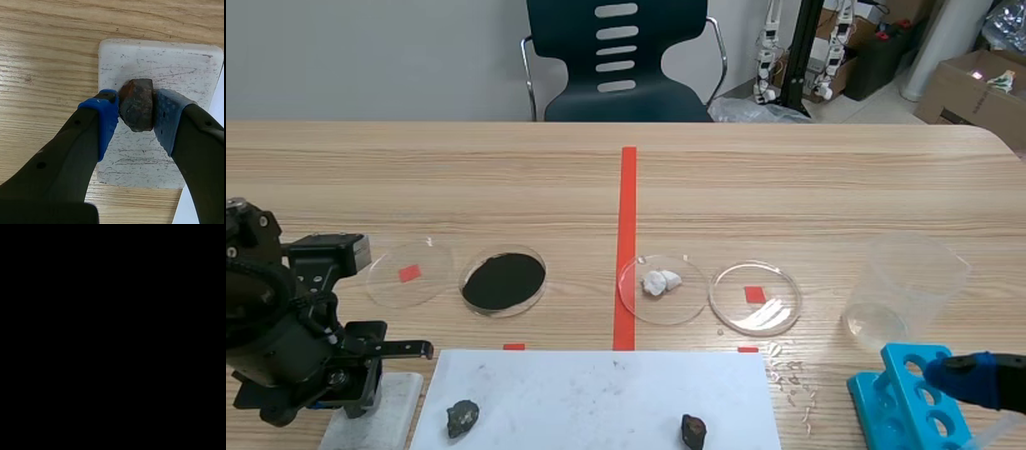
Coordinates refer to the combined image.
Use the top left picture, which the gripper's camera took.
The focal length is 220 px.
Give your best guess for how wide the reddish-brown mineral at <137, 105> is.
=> ~2.0 cm
